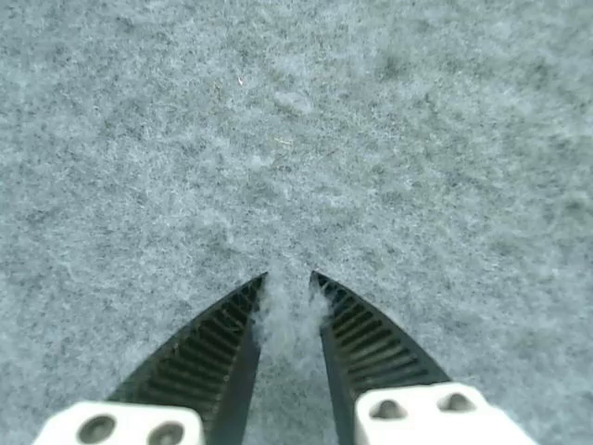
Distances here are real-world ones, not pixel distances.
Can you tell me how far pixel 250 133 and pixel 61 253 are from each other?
0.077 metres

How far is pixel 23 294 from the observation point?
144 millimetres

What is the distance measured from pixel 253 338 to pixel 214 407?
32 millimetres

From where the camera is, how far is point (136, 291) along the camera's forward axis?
0.140 m

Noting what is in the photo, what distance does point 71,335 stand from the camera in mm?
141

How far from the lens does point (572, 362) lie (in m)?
0.124

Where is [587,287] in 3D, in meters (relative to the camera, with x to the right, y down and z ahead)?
(0.087, 0.020, 0.125)

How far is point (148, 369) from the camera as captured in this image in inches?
3.51

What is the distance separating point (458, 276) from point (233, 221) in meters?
0.073

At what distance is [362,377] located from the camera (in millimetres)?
87

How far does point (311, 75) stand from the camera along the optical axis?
13.8cm

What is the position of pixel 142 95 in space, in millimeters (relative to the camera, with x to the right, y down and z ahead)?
(-53, -43, 145)

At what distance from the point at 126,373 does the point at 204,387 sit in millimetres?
65

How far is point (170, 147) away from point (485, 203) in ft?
0.340

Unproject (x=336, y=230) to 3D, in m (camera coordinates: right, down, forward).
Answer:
(0.013, 0.003, 0.134)

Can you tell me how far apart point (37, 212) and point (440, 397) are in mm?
140

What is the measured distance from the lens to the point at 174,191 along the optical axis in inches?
5.55

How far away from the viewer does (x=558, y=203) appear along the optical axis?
12.7 centimetres
